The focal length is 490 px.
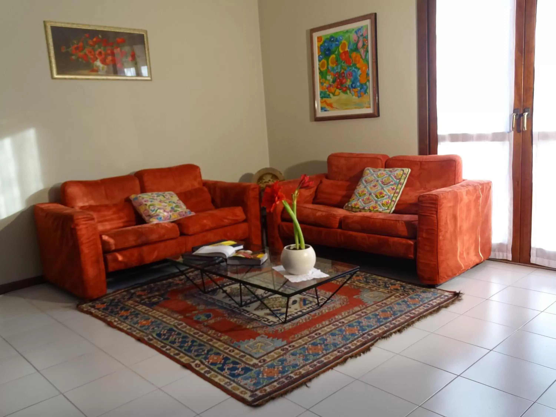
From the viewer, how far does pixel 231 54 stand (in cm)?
542

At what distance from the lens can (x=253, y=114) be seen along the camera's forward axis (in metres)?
5.68

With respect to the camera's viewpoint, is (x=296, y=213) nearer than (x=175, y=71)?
Yes

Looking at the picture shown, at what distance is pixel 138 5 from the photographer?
15.3ft

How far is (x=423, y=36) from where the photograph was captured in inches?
166

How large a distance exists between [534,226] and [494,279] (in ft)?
1.85

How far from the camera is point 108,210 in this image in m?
4.16

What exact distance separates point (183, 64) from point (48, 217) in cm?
214

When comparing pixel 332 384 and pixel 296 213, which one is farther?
pixel 296 213

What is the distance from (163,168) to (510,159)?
121 inches

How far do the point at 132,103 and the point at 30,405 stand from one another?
3.09 m

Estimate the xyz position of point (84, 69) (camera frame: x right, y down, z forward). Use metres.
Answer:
(-1.72, -1.23, 4.36)

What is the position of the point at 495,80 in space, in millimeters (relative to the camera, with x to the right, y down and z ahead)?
(1700, -1002, 3848)

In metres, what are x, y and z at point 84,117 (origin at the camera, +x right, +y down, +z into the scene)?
(-1.73, -0.81, 4.39)

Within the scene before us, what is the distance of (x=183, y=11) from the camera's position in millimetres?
4996

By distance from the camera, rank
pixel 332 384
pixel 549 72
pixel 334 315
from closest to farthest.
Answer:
1. pixel 332 384
2. pixel 334 315
3. pixel 549 72

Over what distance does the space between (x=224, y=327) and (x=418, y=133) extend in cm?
256

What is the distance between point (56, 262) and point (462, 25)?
373 cm

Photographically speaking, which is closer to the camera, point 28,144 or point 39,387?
point 39,387

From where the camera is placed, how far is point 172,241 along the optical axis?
13.0ft

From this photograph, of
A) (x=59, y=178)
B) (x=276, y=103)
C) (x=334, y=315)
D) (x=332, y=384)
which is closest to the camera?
(x=332, y=384)

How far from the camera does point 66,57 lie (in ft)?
13.9

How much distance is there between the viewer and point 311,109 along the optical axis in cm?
528
